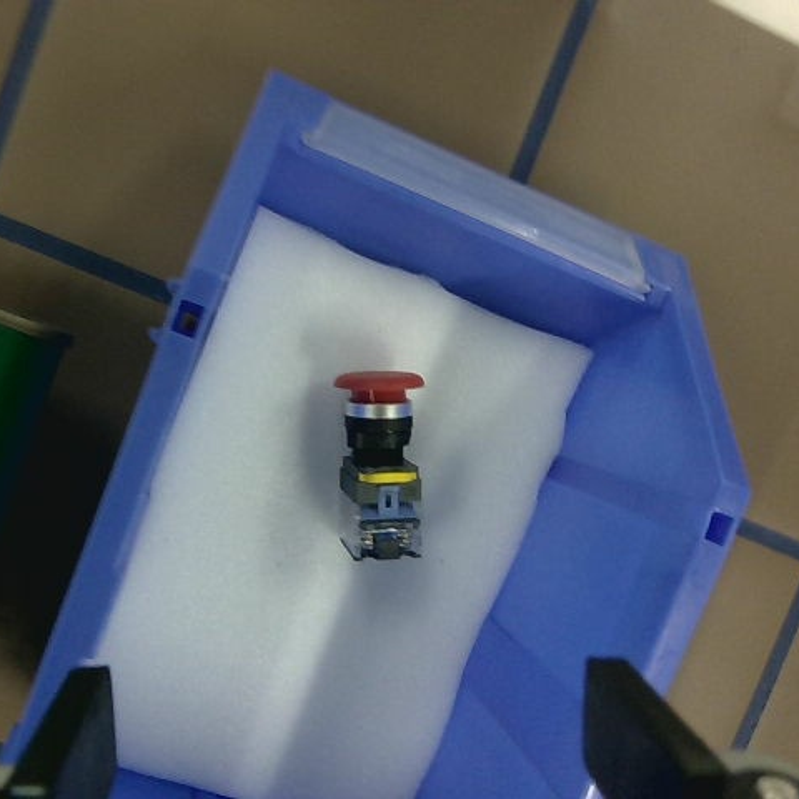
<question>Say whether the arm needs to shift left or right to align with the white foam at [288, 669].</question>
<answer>left</answer>
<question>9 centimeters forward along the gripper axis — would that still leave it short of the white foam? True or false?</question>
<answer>true</answer>
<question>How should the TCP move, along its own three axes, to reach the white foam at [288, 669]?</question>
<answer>left: 1.1 centimeters, down: 9.2 centimeters, forward: 19.6 centimeters</answer>
